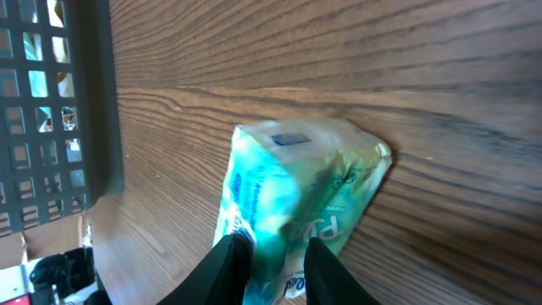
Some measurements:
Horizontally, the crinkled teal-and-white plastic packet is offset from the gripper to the right.
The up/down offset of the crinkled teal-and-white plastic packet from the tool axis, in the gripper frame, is 3.5 centimeters up.
